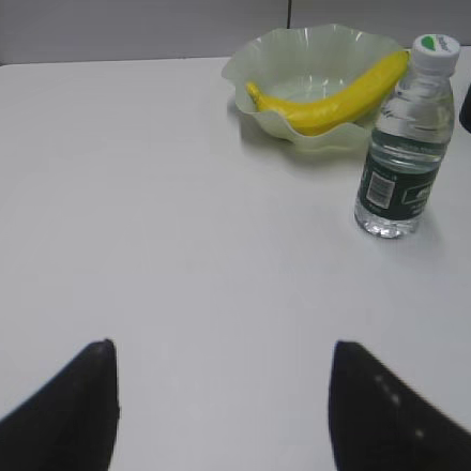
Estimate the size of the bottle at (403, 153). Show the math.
Actual size ≈ 17.1 cm
Edges: (374, 234), (446, 36)
Apparent size = √((446 - 374)² + (234 - 36)²) = 211 px
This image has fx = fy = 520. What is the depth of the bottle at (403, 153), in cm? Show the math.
Distance from the camera = focal length × actual size / apparent size = 520 × 17.1 / 211 = 42.1 cm
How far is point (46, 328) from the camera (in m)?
0.418
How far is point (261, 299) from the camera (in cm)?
43.1
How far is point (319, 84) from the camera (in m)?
0.645
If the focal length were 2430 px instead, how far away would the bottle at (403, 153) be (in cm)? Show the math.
Distance from the camera = focal length × actual size / apparent size = 2430 × 17.1 / 211 = 196.9 cm
